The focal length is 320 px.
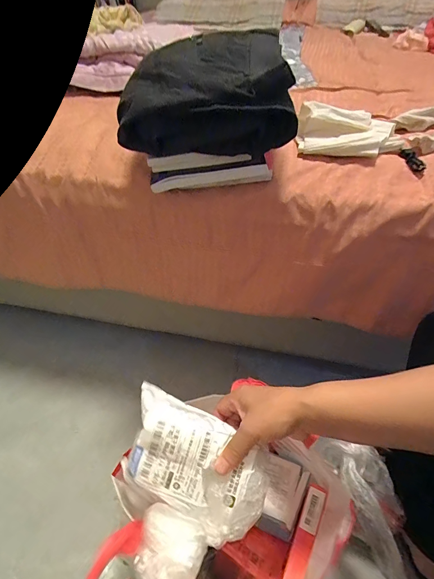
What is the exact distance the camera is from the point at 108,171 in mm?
522

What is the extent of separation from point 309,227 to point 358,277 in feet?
0.384

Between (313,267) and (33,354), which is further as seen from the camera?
(33,354)

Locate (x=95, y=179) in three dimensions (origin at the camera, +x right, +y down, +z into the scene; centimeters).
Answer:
(-19.8, -18.0, 52.1)

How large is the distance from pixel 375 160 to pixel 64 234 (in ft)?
1.786

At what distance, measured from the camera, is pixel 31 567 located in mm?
552

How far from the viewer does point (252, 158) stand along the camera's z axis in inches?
17.43

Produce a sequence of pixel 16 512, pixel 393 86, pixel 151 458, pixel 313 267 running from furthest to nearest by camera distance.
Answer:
pixel 393 86 → pixel 16 512 → pixel 313 267 → pixel 151 458

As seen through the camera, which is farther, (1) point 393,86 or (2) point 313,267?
(1) point 393,86

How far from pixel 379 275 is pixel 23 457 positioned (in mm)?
785

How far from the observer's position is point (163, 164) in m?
0.449

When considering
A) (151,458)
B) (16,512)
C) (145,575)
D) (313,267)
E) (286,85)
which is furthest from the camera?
(16,512)

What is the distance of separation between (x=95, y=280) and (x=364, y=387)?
0.533m

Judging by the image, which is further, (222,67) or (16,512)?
(16,512)

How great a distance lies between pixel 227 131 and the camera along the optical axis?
0.413 meters

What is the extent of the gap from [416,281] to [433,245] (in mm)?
62

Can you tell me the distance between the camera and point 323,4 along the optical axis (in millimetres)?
2077

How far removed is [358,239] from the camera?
46.3 cm

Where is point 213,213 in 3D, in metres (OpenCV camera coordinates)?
(-0.005, -0.117, 0.490)

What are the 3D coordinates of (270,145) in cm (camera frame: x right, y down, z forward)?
(7.2, -19.3, 42.6)

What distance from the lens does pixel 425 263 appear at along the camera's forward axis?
18.04 inches

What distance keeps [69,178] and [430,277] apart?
0.587 m

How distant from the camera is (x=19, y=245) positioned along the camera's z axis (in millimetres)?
627
